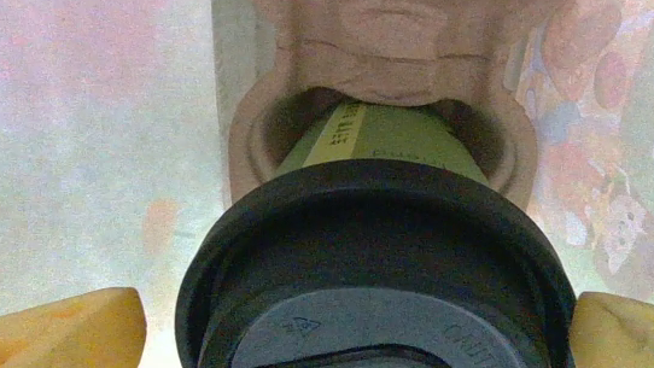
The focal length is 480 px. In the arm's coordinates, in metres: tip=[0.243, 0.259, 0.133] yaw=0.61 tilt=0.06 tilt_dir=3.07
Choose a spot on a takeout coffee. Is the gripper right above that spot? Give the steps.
Takeout coffee: pixel (374, 240)
Where the gripper would land: (360, 313)
Error right in the image ≈ 0.002 m
Error up in the image ≈ 0.019 m
Image right, in the arm's axes = (cos(yaw), sin(yaw)) = (cos(0.61), sin(0.61)) = (0.820, 0.573)
Image up, in the arm's axes = (-sin(yaw), cos(yaw)) = (-0.573, 0.820)
Move = error right × image right + error up × image up = 0.002 × (0.820, 0.573) + 0.019 × (-0.573, 0.820) = (-0.009, 0.017) m
Target = tip + move = (0.243, 0.259) + (-0.009, 0.017) = (0.234, 0.276) m
Distance to move = √((-0.009)² + 0.017²) = 0.019 m
Lined up (within 0.02 m)? 0.019 < 0.02, so yes
